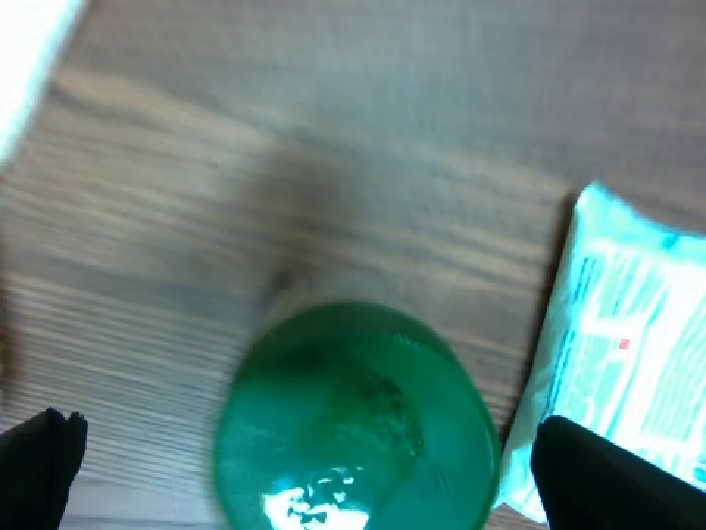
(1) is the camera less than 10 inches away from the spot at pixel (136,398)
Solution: Yes
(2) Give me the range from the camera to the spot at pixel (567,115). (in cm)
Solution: 18.3 centimetres, roughly.
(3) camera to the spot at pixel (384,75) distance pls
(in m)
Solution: Somewhere near 0.176 metres.
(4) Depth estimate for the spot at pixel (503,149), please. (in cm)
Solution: Around 18.3 centimetres.
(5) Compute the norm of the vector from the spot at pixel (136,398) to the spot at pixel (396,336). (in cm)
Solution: About 13.6 centimetres apart.
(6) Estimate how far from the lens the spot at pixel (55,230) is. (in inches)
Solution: About 6.9 inches from the camera.
